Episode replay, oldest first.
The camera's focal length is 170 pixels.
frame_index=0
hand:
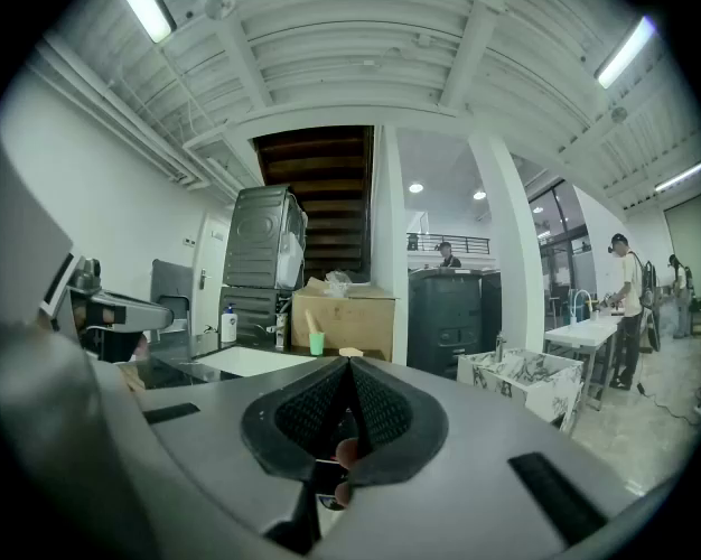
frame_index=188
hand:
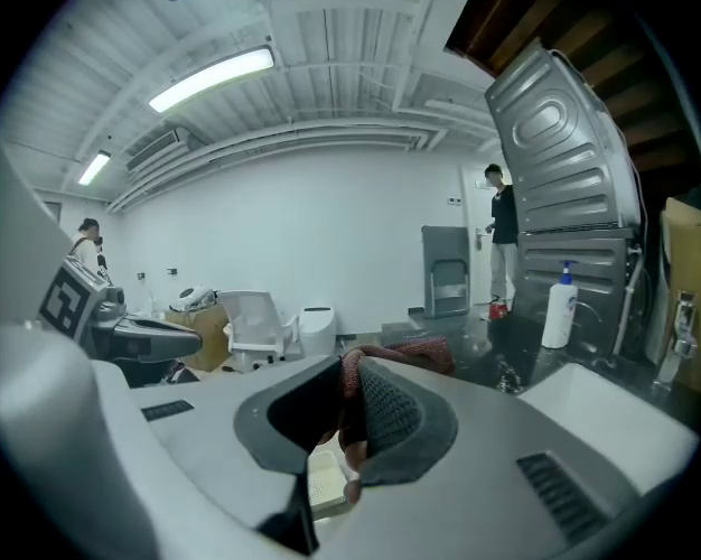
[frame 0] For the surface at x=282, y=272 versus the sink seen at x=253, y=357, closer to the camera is the sink seen at x=253, y=357.
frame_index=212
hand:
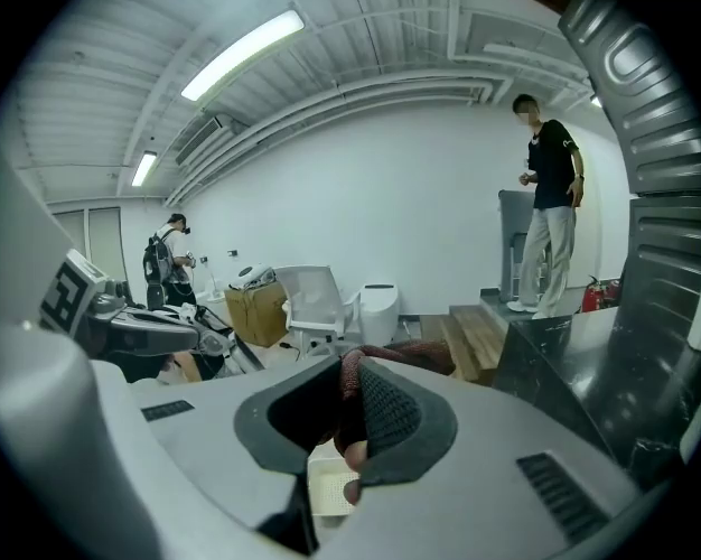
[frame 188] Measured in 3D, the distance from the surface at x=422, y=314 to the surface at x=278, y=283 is 190.4 cm.
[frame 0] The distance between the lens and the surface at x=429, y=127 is 114.1 cm.
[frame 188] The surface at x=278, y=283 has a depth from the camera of 207.4 cm.
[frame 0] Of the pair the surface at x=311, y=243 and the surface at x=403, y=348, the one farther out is the surface at x=311, y=243.
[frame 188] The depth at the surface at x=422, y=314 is 209.5 cm.
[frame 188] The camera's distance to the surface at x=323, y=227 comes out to 200.5 cm.
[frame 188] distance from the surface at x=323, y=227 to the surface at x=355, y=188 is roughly 64.5 cm
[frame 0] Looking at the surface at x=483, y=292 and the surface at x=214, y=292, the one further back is the surface at x=214, y=292.
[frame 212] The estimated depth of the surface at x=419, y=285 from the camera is 183.3 cm.
